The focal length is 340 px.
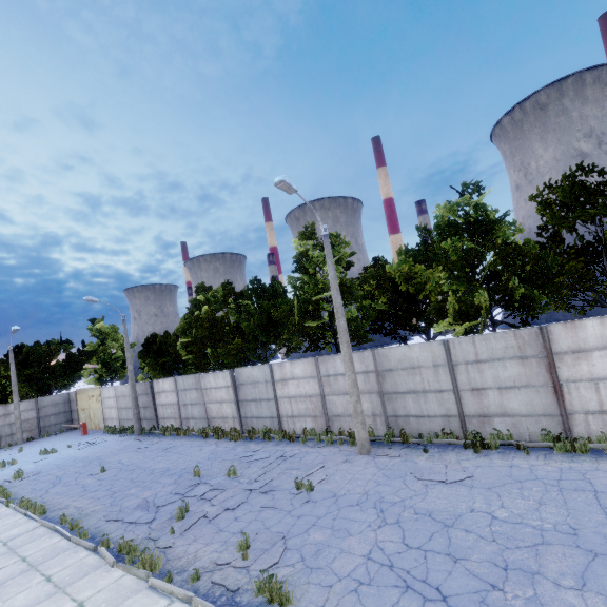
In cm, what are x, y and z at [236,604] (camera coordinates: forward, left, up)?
(602, 122, -554)

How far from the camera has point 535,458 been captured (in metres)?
9.50

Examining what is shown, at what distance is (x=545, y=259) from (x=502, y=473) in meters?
8.54

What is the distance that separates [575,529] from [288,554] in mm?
5835

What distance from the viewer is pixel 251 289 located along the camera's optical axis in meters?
22.1

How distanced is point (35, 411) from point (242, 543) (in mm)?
34992

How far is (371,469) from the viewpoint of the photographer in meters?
10.9

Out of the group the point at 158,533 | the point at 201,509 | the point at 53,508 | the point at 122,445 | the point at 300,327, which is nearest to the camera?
the point at 158,533

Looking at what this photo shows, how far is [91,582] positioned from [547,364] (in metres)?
13.6

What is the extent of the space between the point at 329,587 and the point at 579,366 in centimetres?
946

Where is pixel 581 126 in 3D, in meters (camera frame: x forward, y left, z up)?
(61.52, -50.88, 32.09)

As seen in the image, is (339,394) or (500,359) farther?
(339,394)

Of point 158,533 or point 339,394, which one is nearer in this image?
point 158,533

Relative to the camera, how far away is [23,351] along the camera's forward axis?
1322 inches

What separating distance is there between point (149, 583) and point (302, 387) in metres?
10.1

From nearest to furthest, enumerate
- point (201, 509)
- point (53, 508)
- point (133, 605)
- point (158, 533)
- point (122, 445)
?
point (133, 605), point (158, 533), point (201, 509), point (53, 508), point (122, 445)

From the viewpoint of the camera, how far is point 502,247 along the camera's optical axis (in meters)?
14.9

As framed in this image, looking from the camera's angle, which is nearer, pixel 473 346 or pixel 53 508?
pixel 473 346

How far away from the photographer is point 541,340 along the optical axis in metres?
10.4

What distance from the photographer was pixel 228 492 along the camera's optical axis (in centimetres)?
1110

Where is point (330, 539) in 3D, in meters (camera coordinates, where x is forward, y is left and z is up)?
(7.49, -0.62, -5.40)

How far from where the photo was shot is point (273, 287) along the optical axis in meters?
21.6

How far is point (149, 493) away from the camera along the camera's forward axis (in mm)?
12443
